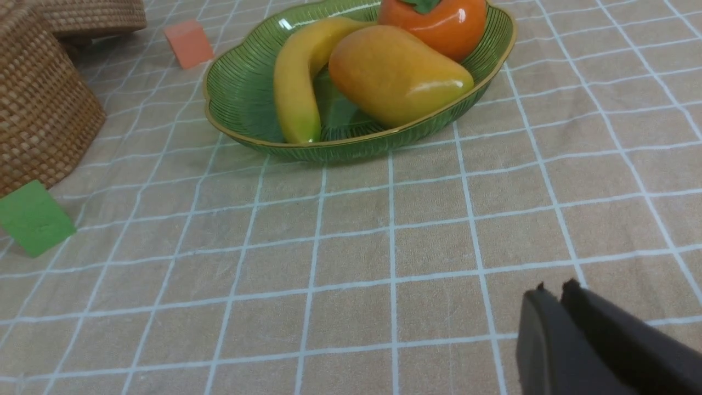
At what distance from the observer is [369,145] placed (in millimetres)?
325

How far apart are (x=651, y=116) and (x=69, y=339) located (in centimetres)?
39.3

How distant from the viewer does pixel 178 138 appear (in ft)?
1.44

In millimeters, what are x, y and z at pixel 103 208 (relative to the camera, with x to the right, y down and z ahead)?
(-200, 1, 388)

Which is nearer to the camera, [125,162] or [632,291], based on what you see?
[632,291]

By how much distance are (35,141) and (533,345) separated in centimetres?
43.6

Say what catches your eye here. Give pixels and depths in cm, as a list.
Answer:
- plate (241, 93): 43.7 cm

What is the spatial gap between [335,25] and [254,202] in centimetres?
19.1

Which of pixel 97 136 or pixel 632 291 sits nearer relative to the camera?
pixel 632 291

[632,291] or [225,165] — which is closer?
[632,291]

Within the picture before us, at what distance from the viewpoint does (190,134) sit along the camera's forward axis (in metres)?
0.44

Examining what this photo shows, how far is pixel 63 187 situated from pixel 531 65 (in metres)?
0.40

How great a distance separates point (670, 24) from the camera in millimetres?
403

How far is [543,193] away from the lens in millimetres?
301

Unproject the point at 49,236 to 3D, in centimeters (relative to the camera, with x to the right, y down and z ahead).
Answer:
(-22.6, 2.2, 36.3)

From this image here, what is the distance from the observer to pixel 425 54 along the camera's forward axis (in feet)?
1.11

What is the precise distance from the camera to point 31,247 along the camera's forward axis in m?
0.36

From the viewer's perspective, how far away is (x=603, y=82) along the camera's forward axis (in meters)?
0.37
